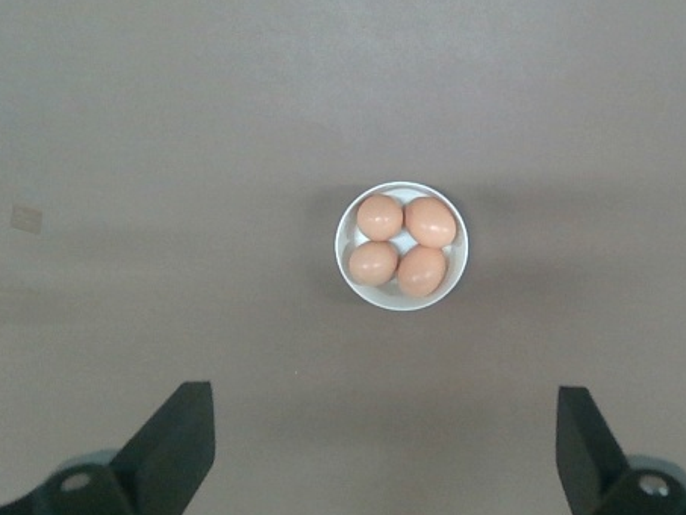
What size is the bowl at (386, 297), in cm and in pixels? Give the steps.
Real span ≈ 12.0 cm
Opposite edges: (335, 246), (467, 246)
Span in pixels = 467 − 335 = 132 px
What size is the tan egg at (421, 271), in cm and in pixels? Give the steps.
Real span ≈ 4.5 cm
Opposite edges: (416, 296), (426, 247)
Span in pixels = √((426 − 416)² + (296 − 247)²) = 50 px
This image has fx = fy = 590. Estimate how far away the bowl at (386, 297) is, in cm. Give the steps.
Distance = focal length × real span ÷ span in pixels = 590 × 12.0 ÷ 132 = 53.6 cm
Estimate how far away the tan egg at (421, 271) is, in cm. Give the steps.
Distance = focal length × real span ÷ span in pixels = 590 × 4.5 ÷ 50 = 53.1 cm
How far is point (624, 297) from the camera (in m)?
0.584
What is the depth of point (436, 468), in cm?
61.1
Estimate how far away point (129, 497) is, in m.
0.111
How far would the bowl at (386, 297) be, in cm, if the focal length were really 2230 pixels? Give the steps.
Distance = focal length × real span ÷ span in pixels = 2230 × 12.0 ÷ 132 = 202.7 cm
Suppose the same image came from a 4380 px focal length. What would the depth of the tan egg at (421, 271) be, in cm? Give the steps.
Distance = focal length × real span ÷ span in pixels = 4380 × 4.5 ÷ 50 = 394.2 cm
